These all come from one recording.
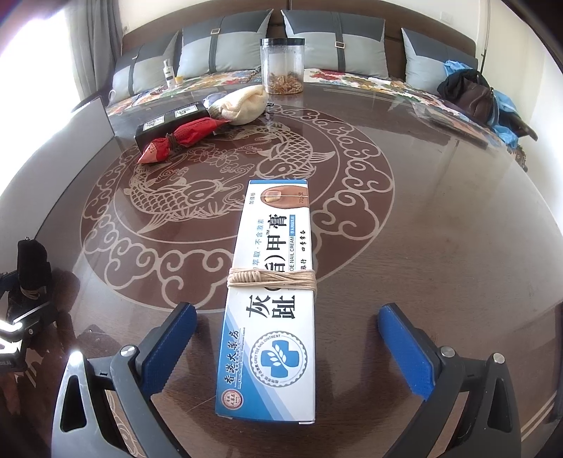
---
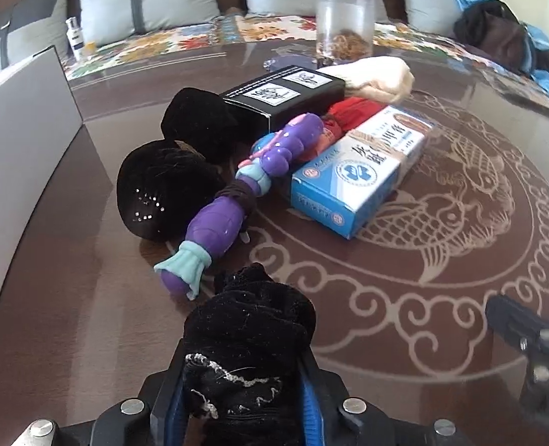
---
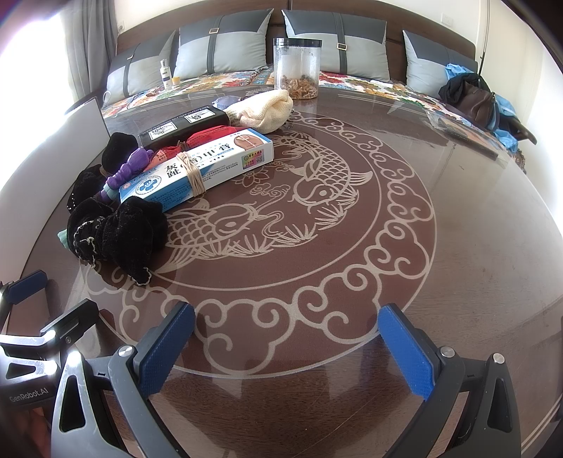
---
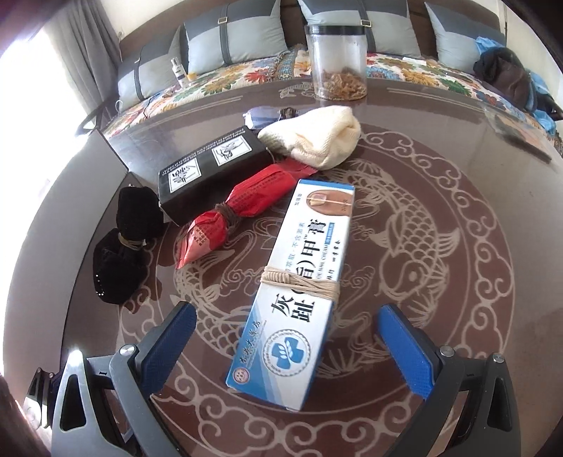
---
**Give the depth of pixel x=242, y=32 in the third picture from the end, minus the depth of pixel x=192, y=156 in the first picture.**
22.8 in

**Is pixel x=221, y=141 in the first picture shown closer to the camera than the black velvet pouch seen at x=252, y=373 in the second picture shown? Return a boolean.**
False

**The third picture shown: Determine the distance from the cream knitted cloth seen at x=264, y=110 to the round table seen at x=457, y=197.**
Roughly 9.0 in

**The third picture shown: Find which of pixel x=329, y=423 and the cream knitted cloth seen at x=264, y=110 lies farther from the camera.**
The cream knitted cloth seen at x=264, y=110

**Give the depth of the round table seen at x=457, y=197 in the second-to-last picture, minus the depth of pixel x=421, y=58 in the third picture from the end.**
-11.0 in

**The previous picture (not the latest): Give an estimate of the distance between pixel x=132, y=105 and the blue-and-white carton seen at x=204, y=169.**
Roughly 41.7 in

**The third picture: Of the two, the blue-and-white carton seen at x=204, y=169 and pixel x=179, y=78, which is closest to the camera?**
The blue-and-white carton seen at x=204, y=169

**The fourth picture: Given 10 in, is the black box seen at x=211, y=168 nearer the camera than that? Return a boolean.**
True

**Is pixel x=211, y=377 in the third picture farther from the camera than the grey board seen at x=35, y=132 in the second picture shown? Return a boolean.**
False

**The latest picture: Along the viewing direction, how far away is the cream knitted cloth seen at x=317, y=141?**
Roughly 5.8 in

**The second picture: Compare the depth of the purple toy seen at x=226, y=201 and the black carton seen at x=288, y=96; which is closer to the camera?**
The purple toy

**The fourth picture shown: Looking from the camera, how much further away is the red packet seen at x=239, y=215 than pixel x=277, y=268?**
Roughly 1.5 in

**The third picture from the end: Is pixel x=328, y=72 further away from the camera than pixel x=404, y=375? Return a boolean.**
True

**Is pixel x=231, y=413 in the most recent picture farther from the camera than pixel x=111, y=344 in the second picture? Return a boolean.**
False

